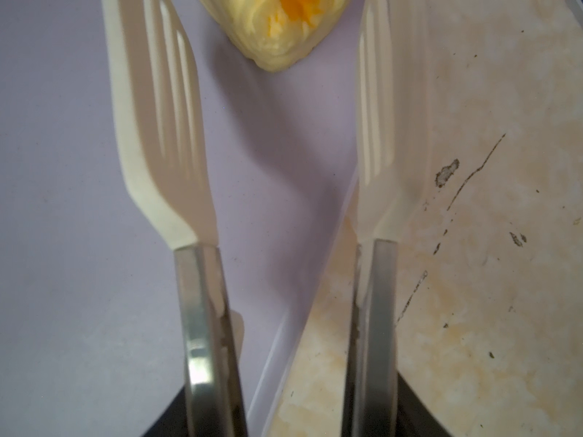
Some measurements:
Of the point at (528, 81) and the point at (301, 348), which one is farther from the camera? point at (528, 81)
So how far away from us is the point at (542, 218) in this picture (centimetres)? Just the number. 18.0
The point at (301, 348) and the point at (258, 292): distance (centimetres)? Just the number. 4.3
